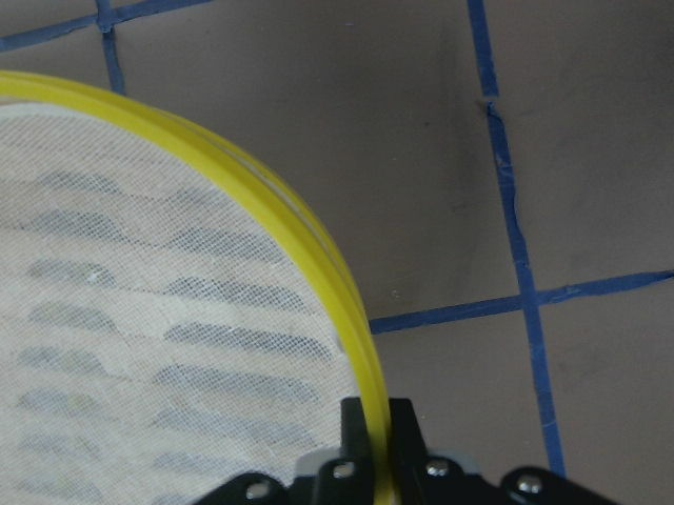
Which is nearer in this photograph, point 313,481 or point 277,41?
point 313,481

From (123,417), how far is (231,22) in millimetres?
257

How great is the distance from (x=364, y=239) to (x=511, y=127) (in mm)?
118

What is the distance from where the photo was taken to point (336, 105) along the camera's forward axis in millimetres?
322

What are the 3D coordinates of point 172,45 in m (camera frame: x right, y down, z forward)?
(-0.112, -0.139, 0.328)

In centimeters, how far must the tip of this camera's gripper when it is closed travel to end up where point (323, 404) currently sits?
2.3

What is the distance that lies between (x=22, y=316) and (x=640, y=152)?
344 millimetres

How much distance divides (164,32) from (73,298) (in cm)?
22.2

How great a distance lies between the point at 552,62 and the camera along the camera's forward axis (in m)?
0.310

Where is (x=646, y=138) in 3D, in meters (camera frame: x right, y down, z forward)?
(0.193, -0.072, 0.307)

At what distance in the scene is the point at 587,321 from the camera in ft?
1.041

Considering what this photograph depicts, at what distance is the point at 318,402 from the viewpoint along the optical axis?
174mm

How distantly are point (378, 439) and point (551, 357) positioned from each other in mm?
225

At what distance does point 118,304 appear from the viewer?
7.05 inches

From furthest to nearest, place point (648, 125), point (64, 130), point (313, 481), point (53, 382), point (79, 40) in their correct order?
point (79, 40), point (648, 125), point (53, 382), point (64, 130), point (313, 481)

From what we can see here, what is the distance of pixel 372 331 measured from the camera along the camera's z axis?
1.081ft

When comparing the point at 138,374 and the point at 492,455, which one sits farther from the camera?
the point at 492,455

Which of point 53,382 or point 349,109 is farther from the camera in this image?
point 349,109

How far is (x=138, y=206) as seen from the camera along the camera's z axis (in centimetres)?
16.8

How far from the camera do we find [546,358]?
0.322 m

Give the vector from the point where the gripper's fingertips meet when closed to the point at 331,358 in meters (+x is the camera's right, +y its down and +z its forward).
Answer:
(-0.015, -0.021, 0.010)

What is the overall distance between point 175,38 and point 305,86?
94 millimetres

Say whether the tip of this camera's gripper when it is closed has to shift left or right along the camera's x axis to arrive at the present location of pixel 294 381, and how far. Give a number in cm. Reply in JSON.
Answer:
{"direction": "left", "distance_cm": 2.8}

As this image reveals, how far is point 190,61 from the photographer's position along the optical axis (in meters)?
0.327

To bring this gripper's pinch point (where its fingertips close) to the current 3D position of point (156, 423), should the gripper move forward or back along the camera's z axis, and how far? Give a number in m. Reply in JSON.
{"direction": "forward", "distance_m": 0.021}

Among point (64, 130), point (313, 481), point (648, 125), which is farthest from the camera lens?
point (648, 125)

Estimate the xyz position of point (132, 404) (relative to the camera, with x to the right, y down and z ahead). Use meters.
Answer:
(-0.077, 0.057, 0.182)
